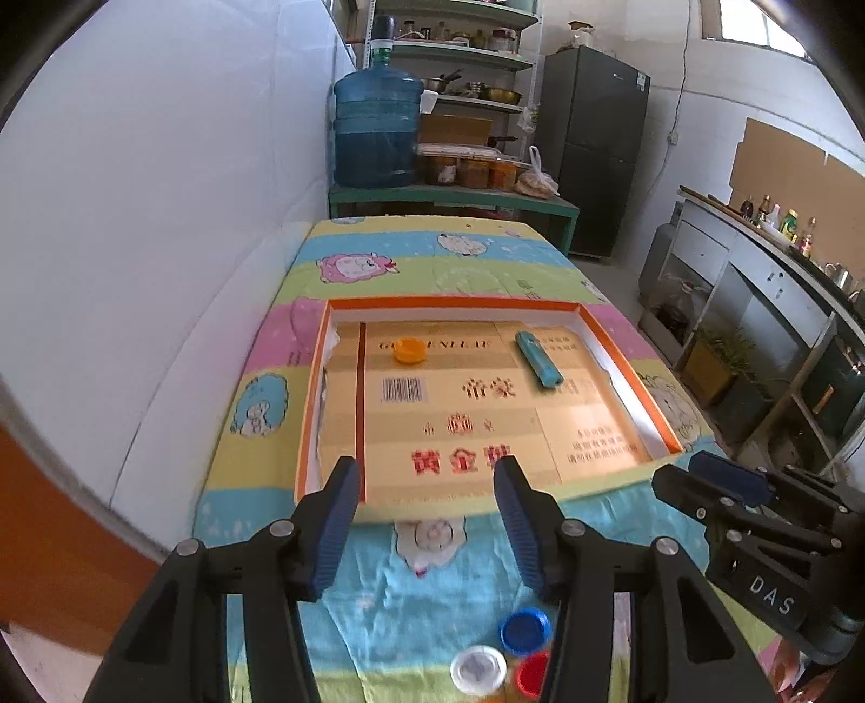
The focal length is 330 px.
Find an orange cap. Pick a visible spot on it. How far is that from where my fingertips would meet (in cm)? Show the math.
Where the fingertips would meet: pixel (427, 464), depth ≈ 13.1 cm
Orange cap: pixel (410, 350), depth ≈ 30.8 cm
Ahead = object depth − fingertip depth = 30.8 − 13.1 = 17.7 cm
Right of the fingertips ≈ -1.7 cm
Down from the fingertips ≈ -6.0 cm
Straight-line distance = √(ahead² + right² + down²) = √(17.7² + (-1.7)² + (-6.0)²) = 18.8 cm
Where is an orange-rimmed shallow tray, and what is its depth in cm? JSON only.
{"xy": [453, 303], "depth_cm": 35.6}
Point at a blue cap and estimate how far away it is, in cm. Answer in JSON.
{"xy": [525, 630], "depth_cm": 15.0}
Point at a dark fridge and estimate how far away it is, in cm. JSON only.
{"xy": [592, 146], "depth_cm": 145.7}
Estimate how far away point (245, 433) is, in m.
0.24
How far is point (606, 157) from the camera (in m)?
1.50
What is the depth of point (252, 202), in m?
0.31
